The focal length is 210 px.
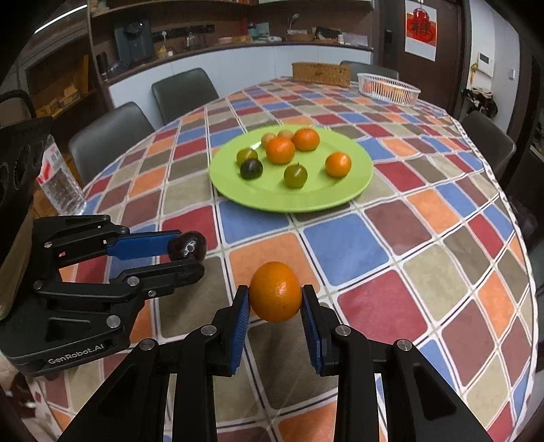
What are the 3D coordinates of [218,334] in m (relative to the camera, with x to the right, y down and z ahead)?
(-0.023, 0.041, 0.076)

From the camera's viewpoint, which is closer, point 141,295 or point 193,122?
point 141,295

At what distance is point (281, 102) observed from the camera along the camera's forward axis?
52.1cm

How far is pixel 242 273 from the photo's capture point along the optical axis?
0.605 ft

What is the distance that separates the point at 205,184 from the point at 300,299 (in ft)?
0.736

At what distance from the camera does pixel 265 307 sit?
10.4 centimetres

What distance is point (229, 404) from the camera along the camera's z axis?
112mm

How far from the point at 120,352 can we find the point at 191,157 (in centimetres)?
32.0

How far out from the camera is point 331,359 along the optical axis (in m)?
0.065

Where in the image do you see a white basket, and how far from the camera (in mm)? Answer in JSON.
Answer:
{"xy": [389, 88], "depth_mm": 537}

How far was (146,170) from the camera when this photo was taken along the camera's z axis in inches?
13.10

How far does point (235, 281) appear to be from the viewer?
17.9 cm

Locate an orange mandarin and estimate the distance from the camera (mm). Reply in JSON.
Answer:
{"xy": [275, 291], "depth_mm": 104}

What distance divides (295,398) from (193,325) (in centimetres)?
10.0

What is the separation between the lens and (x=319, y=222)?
21.7 cm

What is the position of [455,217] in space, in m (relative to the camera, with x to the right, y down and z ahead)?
(0.250, -0.024, 0.210)

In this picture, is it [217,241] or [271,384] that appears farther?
[217,241]

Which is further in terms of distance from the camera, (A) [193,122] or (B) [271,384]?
(A) [193,122]

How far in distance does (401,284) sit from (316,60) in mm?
2041
